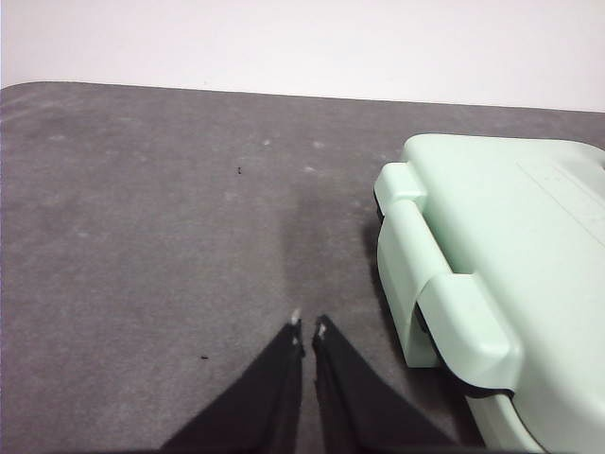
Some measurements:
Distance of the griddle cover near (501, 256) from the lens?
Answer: Depth: 8.3 in.
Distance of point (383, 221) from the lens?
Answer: Depth: 11.9 in.
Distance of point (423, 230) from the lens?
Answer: Depth: 9.9 in.
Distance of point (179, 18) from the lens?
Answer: Depth: 24.2 in.
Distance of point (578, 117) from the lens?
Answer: Depth: 28.1 in.
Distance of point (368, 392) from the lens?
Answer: Depth: 3.2 in.
